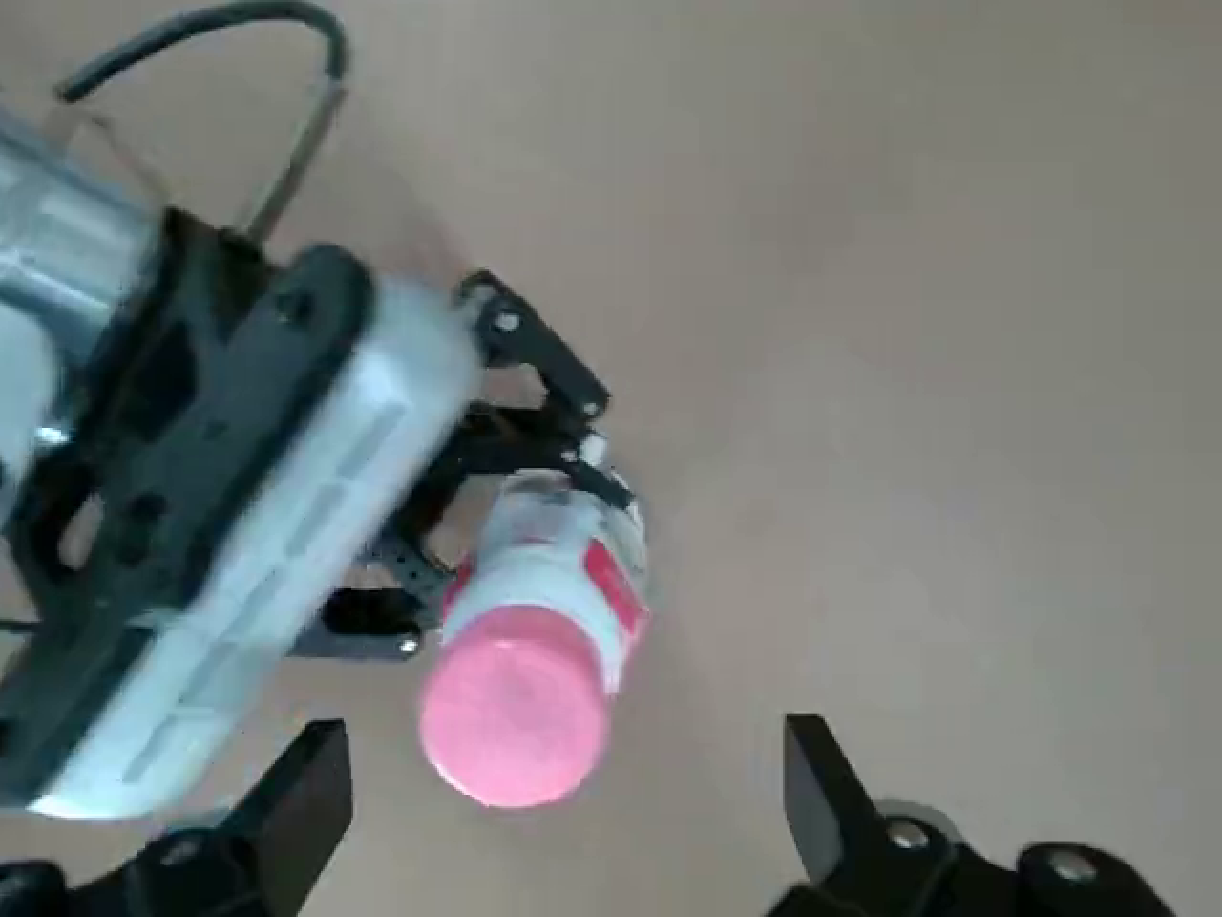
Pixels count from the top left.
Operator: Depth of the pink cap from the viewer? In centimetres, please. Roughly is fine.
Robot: 15
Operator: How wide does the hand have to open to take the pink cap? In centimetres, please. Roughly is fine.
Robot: 4
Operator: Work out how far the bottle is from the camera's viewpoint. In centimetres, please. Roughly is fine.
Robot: 17
